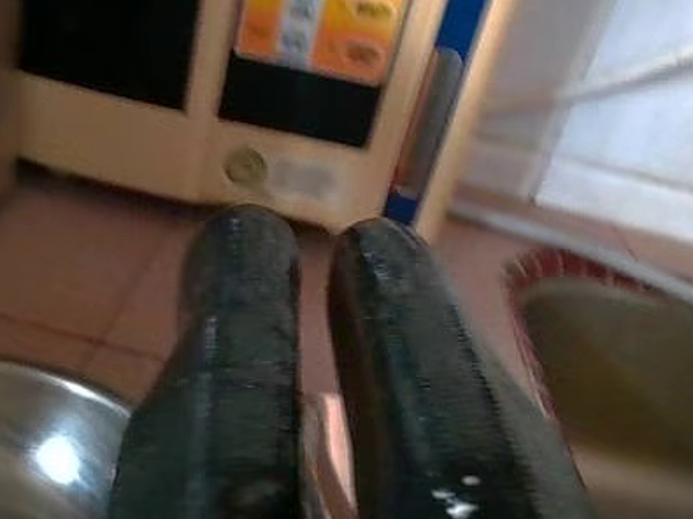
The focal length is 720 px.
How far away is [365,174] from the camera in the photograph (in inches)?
13.19

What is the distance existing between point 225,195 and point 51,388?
0.155 metres

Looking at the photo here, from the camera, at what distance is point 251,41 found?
0.300 metres

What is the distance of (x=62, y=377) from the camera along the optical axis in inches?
7.95

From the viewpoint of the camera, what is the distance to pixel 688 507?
0.502 metres

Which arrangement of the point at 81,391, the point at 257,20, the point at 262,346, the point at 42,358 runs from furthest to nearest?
the point at 257,20, the point at 42,358, the point at 81,391, the point at 262,346

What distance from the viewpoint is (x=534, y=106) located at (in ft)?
1.601

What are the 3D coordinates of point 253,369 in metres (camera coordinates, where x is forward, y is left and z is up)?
(0.065, 0.009, -0.010)

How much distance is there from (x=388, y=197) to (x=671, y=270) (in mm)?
239

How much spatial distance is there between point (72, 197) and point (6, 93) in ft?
0.252

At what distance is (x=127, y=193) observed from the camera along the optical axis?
367 millimetres

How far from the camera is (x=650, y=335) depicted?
46.5cm

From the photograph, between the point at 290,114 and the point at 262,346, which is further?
the point at 290,114

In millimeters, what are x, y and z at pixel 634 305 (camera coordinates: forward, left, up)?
(456, -175, -28)

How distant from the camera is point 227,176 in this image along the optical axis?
0.332m

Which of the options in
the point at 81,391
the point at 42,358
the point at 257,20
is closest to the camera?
the point at 81,391

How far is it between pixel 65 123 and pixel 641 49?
361 mm

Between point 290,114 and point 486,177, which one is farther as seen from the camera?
point 486,177

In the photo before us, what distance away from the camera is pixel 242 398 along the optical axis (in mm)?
62

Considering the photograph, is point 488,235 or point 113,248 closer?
point 113,248

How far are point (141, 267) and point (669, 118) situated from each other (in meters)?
0.368

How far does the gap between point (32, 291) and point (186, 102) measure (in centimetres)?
10.7

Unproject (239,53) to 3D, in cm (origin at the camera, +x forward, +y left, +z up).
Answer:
(30.3, 4.7, 9.1)
